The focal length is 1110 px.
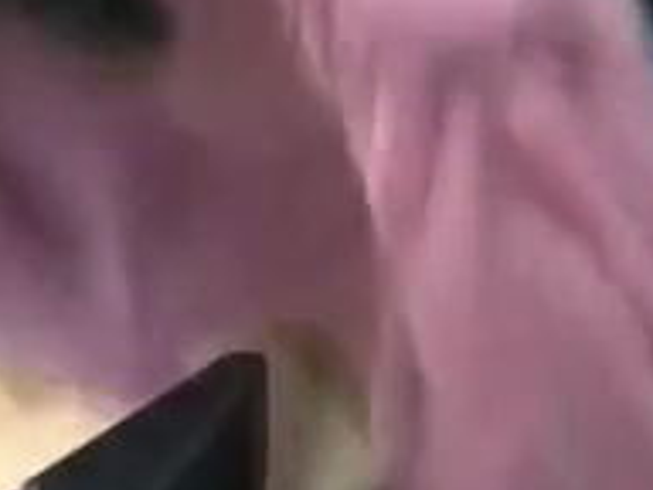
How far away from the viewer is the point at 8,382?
0.220 m

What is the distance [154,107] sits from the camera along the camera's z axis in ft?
0.456

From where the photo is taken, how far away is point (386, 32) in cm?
9.8

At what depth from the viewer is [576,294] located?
9.0 centimetres

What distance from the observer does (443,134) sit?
0.095 metres

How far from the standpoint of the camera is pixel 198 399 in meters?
0.095

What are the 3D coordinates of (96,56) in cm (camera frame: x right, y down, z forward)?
(-2.7, -2.3, 13.5)

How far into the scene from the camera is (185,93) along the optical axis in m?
0.136

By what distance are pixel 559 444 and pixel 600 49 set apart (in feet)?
0.115

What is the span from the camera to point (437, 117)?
0.314ft

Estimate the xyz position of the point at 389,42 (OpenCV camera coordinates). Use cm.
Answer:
(0.6, -1.8, 9.8)

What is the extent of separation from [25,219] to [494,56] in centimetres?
8.0

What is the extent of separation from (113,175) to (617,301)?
0.077m

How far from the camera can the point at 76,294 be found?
156 mm

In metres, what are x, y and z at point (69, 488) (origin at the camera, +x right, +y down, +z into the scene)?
(-0.017, 0.017, 0.078)
